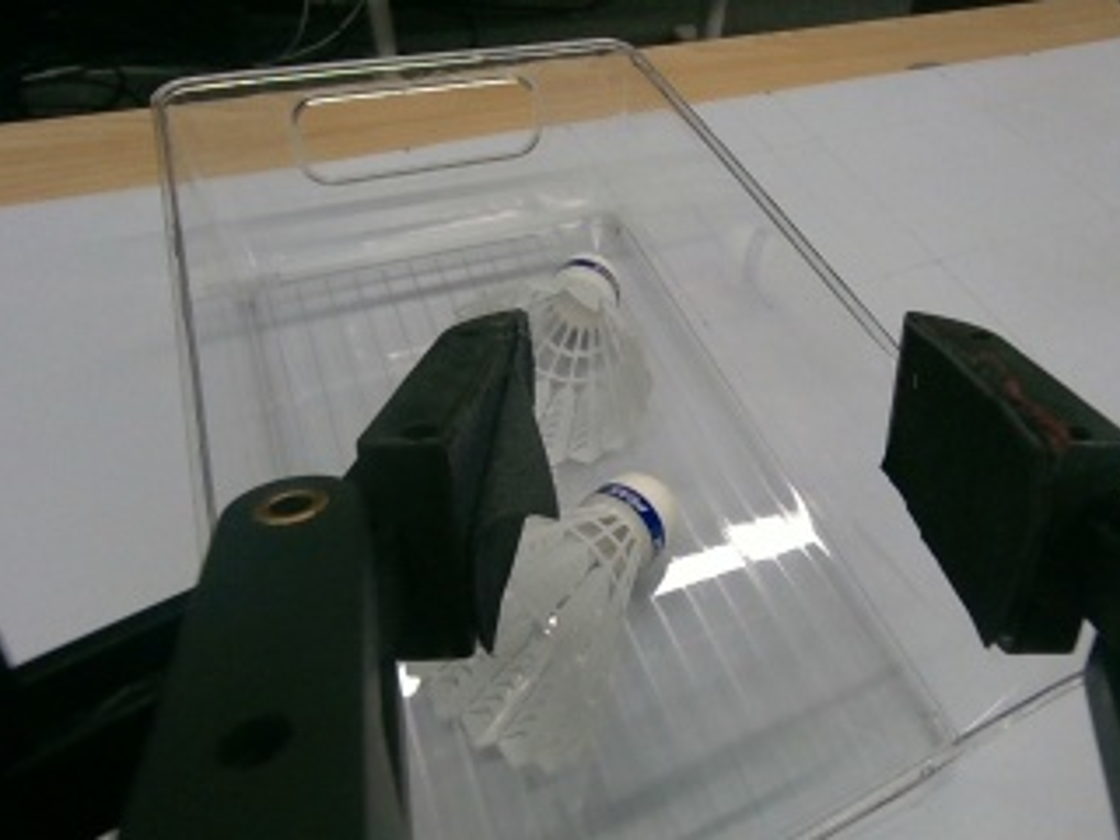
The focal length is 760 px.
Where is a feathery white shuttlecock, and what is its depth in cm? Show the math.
Location: (523, 691)
Endpoints: (488, 748), (624, 476)
Size in the image = √((624 - 488)² + (748 - 476)²) = 304 px
Real size ≈ 7.7 cm
Depth = focal length · real size / size in the image = 760 · 7.7 / 304 = 19.2 cm
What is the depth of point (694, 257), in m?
0.324
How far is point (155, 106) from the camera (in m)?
0.220
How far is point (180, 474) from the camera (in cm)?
23.1
